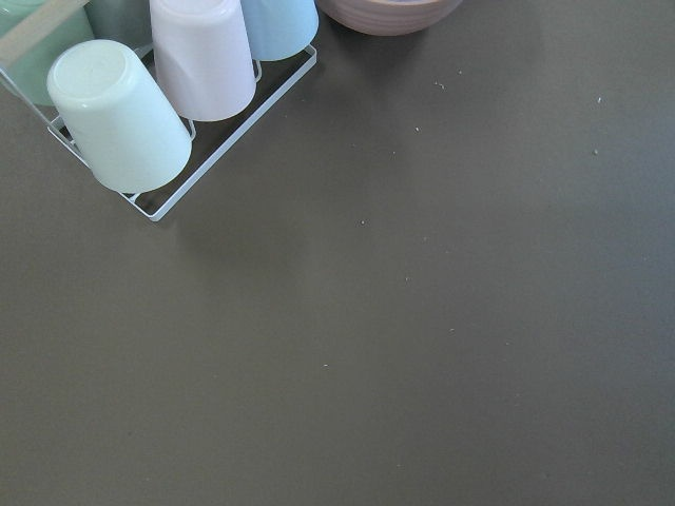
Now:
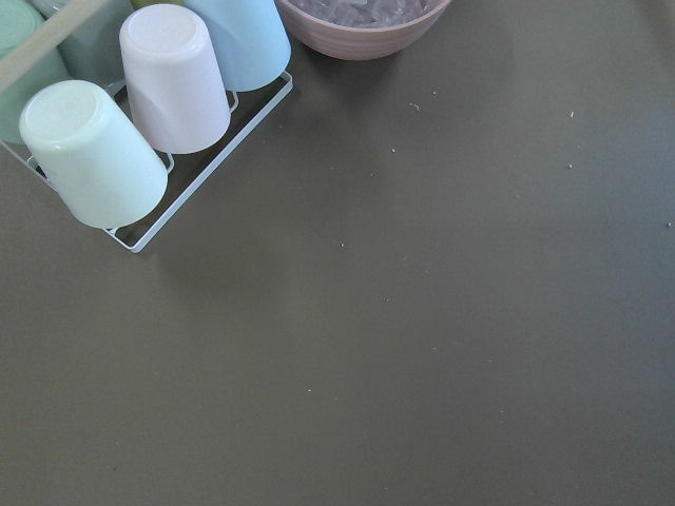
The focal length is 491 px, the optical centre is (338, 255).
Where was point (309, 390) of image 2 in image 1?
[323, 365]
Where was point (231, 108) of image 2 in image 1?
[256, 77]
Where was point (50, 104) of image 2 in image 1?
[78, 63]
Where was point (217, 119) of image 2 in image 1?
[243, 88]
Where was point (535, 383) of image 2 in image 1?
[550, 368]
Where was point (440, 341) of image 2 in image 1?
[456, 322]
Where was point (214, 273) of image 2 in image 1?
[232, 245]
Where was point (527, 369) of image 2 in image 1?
[543, 354]
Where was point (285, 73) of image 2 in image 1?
[310, 46]
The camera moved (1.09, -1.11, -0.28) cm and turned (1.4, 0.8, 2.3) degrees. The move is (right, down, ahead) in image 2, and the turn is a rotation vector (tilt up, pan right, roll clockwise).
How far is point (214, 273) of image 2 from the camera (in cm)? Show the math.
Same point in image 1: (232, 245)
Lens distortion: small
Corrected for the turn = (232, 245) rotated by (-1.4, -0.8, -2.3) degrees = (225, 261)
Shift in y = 261 - 273 = -12 px
Pixels from centre = 261 - 255 = 6 px
Depth = (focal length * move down - pixels from centre * move ahead) / shift = (491 * (-1.11) - 6 * (-0.28)) / (-12) = (-545.01 - (-1.68)) / (-12) = -543.33 / (-12) = 45.3 cm
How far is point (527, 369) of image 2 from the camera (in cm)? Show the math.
Same point in image 1: (543, 354)
Lens distortion: small
Corrected for the turn = (543, 354) rotated by (-1.4, -0.8, -2.3) degrees = (540, 358)
Shift in x = 540 - 527 = 13 px
Pixels from centre = 540 - 338 = 202 px
Depth = (focal length * move right - pixels from centre * move ahead) / shift = (491 * 1.09 - 202 * (-0.28)) / 13 = (535.19 - (-56.56)) / 13 = 591.75 / 13 = 45.5 cm
